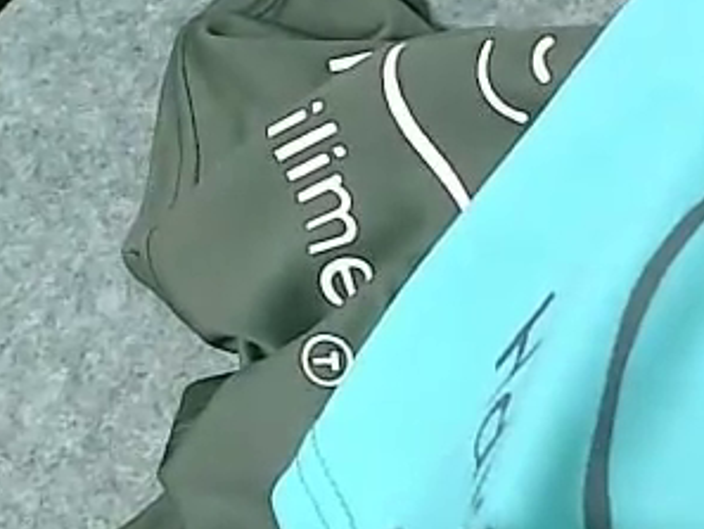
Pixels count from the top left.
The distance from the camera to the dark green shirt seen at 314,169 comes out to 11 in.
The distance from the camera to the spot at 624,17 comes out to 7 in.
The distance from the camera to the spot at 81,150 comes out to 13 in.
